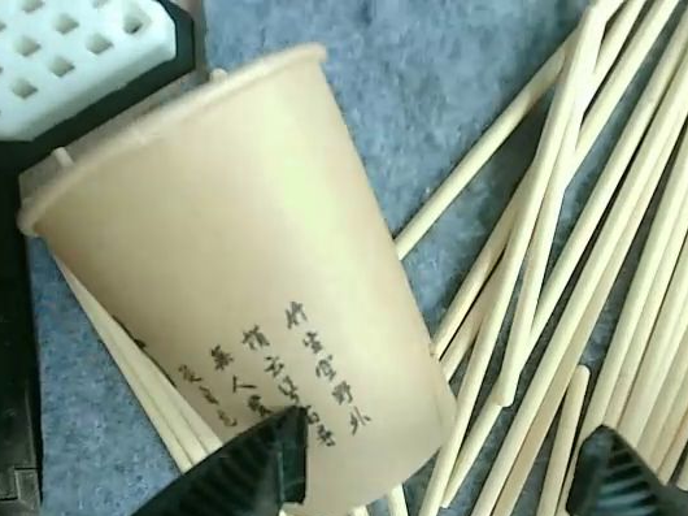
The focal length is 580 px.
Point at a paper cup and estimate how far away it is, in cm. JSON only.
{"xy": [235, 261], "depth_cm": 11.1}
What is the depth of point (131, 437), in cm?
18.0
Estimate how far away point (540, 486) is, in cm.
19.8
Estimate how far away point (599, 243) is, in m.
0.175
